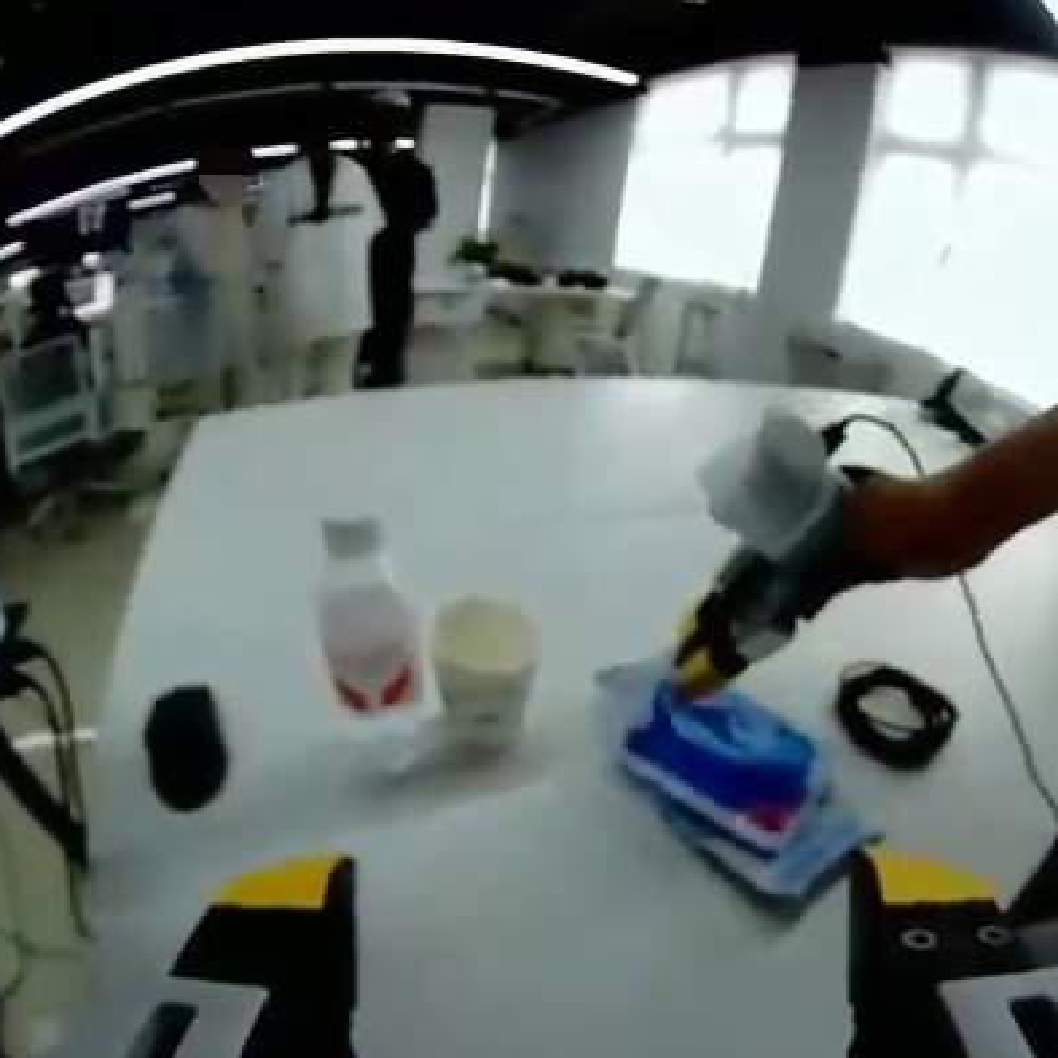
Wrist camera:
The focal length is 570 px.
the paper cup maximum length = 4 inches
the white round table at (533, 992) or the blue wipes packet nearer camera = The white round table
